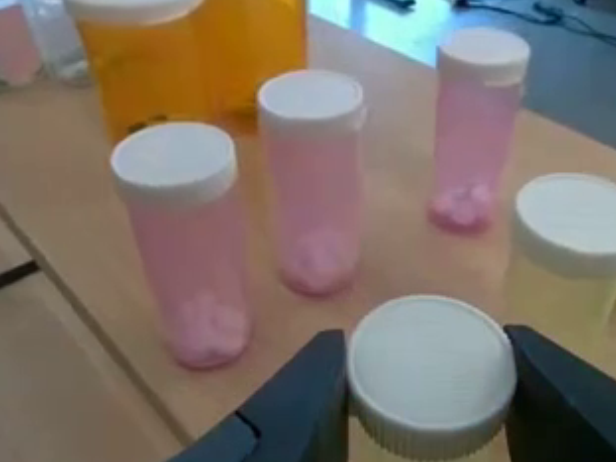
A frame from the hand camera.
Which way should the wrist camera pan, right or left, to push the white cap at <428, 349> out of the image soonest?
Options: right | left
left

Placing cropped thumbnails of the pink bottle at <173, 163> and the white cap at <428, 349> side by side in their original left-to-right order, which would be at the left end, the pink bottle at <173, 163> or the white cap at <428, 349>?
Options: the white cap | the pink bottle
the pink bottle

